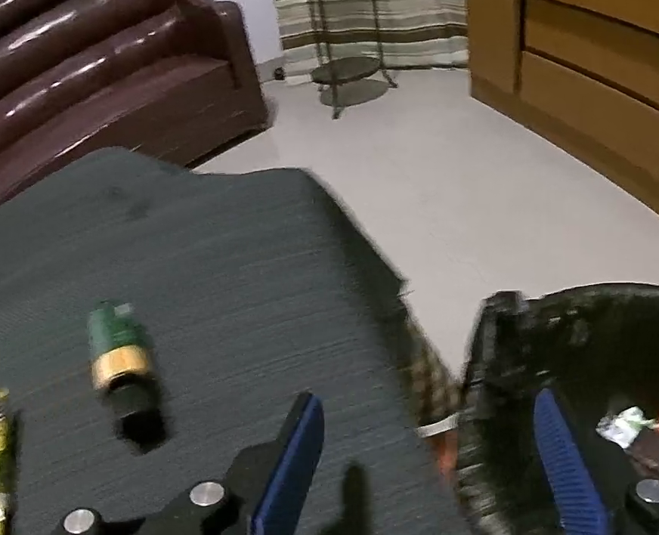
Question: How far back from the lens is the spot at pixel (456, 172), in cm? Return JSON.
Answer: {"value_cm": 127.3}

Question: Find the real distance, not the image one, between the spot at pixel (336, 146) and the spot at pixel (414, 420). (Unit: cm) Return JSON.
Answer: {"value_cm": 144.6}

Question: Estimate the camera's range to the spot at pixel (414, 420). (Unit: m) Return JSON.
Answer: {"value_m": 0.149}

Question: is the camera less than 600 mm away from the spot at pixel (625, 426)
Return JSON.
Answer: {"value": true}

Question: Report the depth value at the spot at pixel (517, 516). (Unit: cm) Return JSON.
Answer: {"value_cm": 20.6}

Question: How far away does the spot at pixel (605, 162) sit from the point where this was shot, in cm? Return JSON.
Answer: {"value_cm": 108.2}

